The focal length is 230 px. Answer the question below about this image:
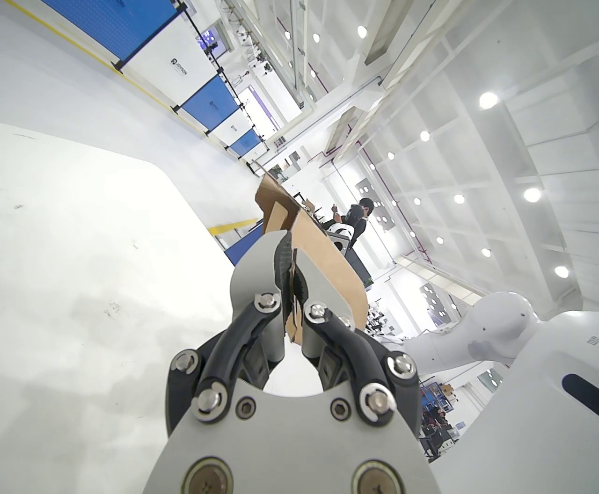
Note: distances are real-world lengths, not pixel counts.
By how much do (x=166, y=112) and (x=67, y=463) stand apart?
4510 mm

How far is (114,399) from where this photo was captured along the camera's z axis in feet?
0.74

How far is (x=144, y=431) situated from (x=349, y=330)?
29.1 centimetres

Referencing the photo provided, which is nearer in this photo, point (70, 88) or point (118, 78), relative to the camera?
point (70, 88)

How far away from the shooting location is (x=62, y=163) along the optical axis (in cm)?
33.7

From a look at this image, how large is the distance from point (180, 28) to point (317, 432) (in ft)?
13.83

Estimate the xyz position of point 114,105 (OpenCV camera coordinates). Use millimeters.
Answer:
(-1801, -1504, 2139)

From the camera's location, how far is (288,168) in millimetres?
7204

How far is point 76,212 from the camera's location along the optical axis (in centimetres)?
31.7

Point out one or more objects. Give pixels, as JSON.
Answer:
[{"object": "curved panel", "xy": [327, 262]}]

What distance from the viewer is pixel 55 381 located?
18.9cm

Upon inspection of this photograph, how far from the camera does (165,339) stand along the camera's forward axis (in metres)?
0.33

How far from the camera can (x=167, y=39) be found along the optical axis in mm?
2697

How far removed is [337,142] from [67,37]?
6.76 m

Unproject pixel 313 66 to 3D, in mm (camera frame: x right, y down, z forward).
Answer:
(626, -5320, 6144)

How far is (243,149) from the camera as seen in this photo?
6.07m

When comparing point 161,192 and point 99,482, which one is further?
point 161,192

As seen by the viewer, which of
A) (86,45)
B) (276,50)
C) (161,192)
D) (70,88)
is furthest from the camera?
(276,50)
